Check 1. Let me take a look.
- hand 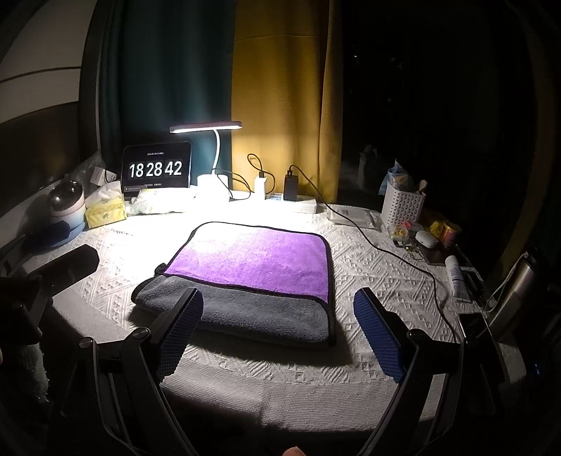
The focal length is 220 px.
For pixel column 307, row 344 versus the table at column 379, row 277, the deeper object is the table at column 379, row 277.
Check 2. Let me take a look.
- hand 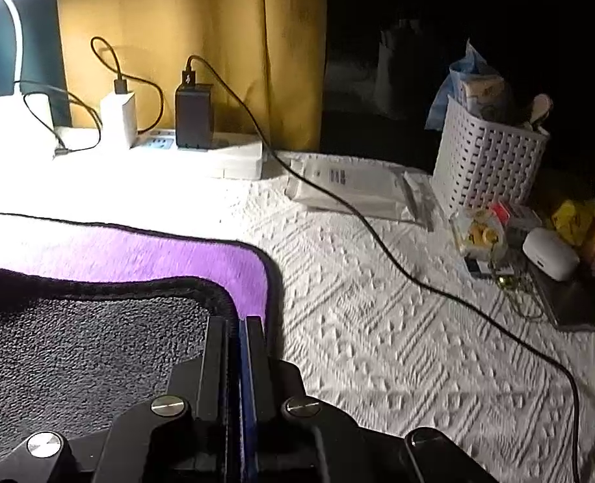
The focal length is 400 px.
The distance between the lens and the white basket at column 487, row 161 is 371 millimeters.
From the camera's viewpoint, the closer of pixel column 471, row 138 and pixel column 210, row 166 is pixel column 471, row 138.
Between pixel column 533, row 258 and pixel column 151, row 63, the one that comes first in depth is pixel column 533, row 258.
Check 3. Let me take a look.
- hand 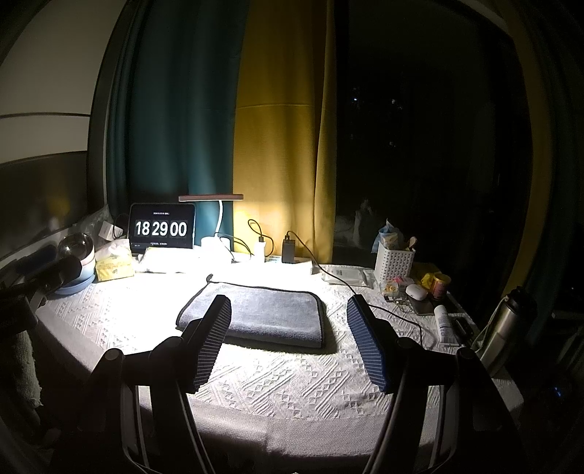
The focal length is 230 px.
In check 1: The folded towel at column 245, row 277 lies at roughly 361 millimeters from the camera.
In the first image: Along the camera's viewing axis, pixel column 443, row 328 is 255 millimeters out.
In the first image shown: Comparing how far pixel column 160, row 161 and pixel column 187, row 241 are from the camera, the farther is pixel column 160, row 161.
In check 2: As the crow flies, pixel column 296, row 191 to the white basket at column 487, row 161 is 201 millimeters.
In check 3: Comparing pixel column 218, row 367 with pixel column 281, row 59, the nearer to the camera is pixel column 218, row 367.
